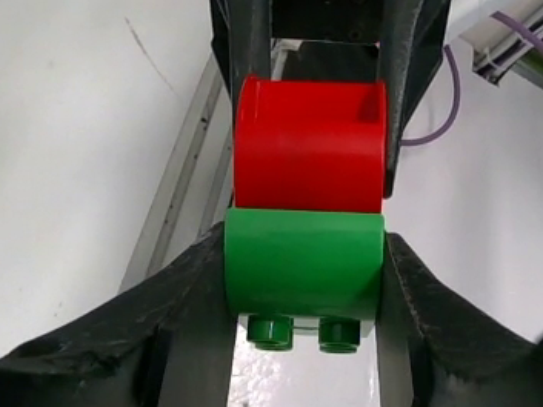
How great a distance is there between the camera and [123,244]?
0.472 m

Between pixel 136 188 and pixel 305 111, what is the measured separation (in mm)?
384

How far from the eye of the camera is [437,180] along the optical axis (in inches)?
26.46

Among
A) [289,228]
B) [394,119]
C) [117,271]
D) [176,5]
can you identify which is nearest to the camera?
[289,228]

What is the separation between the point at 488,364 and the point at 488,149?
0.729m

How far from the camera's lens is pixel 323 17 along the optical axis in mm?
209

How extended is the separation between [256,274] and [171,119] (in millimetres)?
435

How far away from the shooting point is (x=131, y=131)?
52.1cm

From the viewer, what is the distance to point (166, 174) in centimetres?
52.1

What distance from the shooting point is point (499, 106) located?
802 millimetres

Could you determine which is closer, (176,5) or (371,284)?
(371,284)

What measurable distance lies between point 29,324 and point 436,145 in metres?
0.476

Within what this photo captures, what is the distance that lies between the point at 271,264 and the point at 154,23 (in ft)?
1.675

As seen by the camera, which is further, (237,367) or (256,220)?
(237,367)

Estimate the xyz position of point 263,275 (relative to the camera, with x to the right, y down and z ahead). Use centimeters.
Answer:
(-0.1, 1.5, 12.9)

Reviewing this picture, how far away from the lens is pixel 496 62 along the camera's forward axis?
0.805 m

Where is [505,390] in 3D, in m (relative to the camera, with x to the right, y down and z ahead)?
(0.018, 0.014, 0.046)

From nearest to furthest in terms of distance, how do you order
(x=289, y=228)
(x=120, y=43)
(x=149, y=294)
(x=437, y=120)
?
(x=149, y=294), (x=289, y=228), (x=120, y=43), (x=437, y=120)

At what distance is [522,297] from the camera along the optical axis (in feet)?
2.121

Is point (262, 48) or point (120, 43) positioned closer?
point (262, 48)

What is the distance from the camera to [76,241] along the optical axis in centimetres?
45.6

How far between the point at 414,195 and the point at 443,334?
578 millimetres

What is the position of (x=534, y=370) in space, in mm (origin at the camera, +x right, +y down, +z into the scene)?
(18, 11, 40)
